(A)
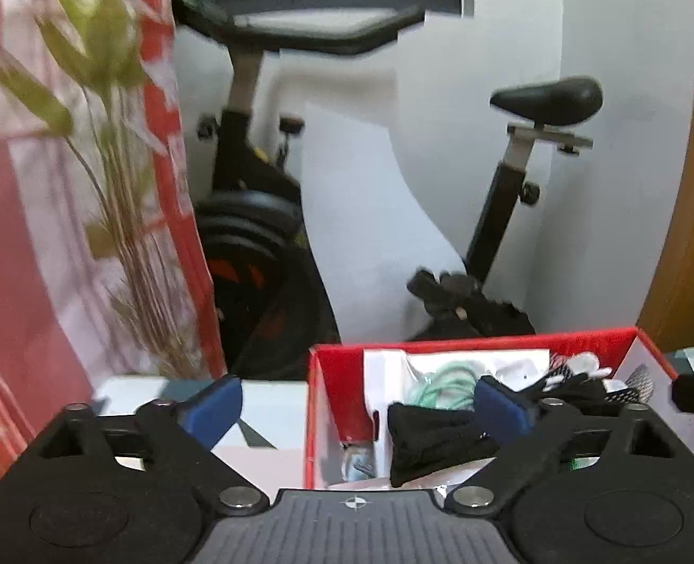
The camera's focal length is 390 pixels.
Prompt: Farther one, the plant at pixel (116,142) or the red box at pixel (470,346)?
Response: plant

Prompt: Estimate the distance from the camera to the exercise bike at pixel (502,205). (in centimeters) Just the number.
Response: 80.1

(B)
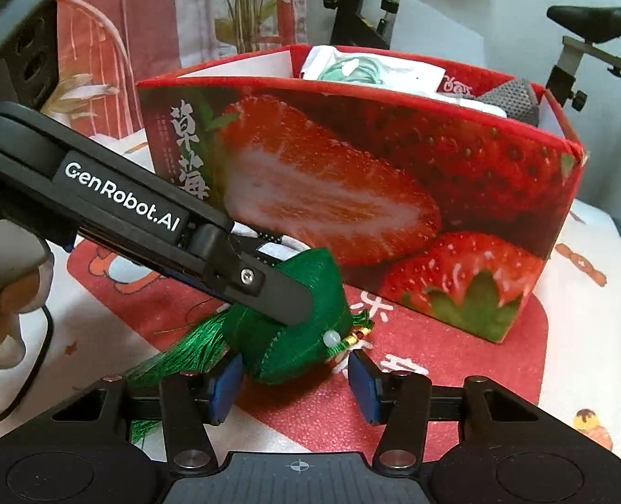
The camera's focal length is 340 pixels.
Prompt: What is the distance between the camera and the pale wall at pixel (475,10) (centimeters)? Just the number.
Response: 80.8

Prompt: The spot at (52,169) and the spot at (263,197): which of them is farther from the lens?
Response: spot at (263,197)

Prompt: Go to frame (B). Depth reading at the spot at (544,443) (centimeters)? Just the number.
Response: 5.2

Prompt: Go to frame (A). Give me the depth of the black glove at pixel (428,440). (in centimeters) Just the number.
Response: 22.2

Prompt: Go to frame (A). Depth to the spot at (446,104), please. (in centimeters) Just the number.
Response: 95.9

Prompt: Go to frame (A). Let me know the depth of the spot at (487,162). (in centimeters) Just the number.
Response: 102.6

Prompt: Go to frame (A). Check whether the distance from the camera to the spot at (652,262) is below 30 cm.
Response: Nope

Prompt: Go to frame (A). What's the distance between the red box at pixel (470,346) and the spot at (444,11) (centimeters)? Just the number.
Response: 95.9

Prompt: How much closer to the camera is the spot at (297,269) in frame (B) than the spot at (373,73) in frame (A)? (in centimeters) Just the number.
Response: 77.1

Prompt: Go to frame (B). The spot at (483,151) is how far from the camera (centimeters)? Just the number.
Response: 13.6

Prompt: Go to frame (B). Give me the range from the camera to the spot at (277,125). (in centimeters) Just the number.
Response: 19.1

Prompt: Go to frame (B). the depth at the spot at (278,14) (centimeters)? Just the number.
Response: 69.1

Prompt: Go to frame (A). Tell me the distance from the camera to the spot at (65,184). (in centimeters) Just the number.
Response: 35.0

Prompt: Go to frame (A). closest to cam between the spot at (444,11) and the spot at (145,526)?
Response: spot at (145,526)

